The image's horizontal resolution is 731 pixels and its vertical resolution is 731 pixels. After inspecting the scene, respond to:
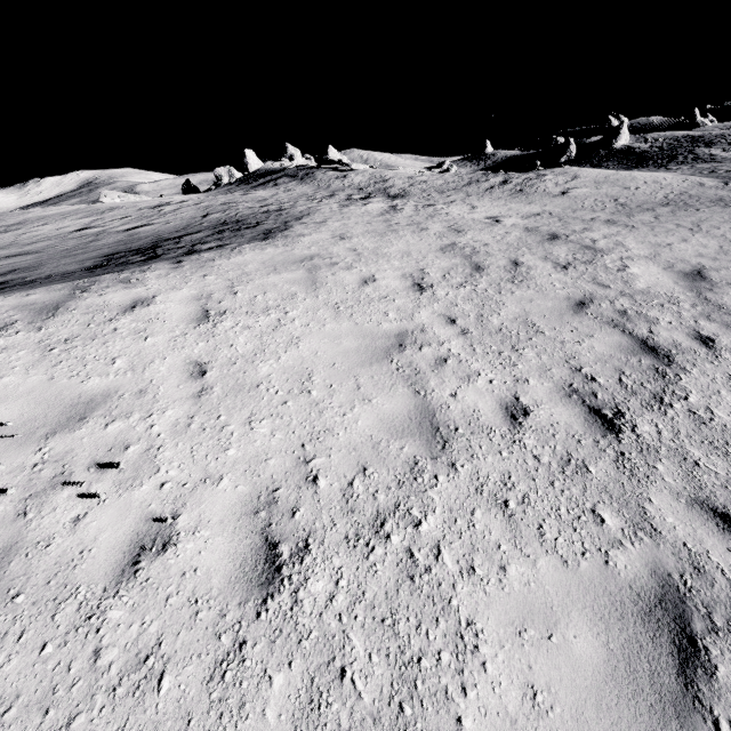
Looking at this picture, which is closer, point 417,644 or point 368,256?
point 417,644

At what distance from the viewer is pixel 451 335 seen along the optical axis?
602cm

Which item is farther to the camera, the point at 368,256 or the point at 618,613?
the point at 368,256

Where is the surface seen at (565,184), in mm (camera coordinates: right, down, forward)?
(11860, -10711, 21625)

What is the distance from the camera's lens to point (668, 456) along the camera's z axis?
13.2 ft

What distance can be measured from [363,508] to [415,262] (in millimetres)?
6761

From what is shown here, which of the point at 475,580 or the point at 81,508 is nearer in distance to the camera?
the point at 475,580

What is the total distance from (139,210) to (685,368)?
24.0m

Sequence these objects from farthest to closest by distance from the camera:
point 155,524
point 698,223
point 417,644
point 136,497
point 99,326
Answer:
1. point 698,223
2. point 99,326
3. point 136,497
4. point 155,524
5. point 417,644

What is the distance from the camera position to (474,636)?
2.65 m

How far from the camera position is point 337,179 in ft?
90.4

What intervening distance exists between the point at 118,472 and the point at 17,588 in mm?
1088

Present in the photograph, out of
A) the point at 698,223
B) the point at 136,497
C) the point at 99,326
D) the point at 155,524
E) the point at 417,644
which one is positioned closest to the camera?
the point at 417,644

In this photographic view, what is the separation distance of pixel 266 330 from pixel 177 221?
13980 mm

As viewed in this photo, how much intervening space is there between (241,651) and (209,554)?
794mm

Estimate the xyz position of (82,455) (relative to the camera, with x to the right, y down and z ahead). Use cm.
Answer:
(-292, 93, 377)

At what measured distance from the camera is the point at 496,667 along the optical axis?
8.25 ft

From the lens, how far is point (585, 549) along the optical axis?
3.18 meters

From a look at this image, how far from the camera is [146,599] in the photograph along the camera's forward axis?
9.16 ft

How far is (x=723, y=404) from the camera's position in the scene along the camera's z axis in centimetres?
468

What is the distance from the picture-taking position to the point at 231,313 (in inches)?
239

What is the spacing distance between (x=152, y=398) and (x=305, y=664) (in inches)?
133

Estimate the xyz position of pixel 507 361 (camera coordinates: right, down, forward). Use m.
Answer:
(2.15, -0.06, 5.53)
